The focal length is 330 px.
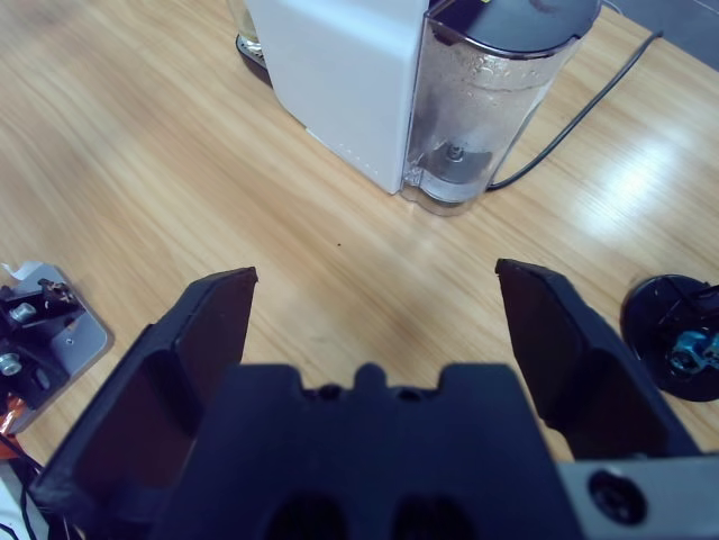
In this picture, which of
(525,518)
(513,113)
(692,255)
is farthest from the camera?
(692,255)

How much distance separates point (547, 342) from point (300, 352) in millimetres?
226

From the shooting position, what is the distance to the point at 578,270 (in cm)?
31.0

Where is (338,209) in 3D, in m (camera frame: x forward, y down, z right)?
(0.330, -0.075, -0.030)

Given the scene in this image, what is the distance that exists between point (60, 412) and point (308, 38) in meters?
0.36

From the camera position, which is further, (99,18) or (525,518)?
(99,18)

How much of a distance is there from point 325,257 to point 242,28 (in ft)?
0.91

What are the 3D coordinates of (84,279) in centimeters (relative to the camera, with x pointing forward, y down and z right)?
(30.4, -0.6, -26.2)

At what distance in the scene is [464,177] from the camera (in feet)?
0.90

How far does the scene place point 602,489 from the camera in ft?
0.15

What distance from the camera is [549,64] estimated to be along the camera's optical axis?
176 mm

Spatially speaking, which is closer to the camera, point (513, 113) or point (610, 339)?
point (610, 339)

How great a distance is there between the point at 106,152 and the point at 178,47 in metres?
0.17

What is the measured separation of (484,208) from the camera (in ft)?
1.08

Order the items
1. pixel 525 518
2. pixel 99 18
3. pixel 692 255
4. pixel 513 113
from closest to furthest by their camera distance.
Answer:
pixel 525 518 < pixel 513 113 < pixel 692 255 < pixel 99 18

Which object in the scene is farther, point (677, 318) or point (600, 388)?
point (677, 318)

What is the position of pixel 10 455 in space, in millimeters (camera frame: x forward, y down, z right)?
(248, 133, -282)

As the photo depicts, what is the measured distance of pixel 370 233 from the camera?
321mm

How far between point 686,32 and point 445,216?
2.00 m

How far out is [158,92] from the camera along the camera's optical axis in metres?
0.38

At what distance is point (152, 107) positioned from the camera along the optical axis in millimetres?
371

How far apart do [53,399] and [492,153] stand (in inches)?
15.84

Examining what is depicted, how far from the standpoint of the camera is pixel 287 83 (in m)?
0.32
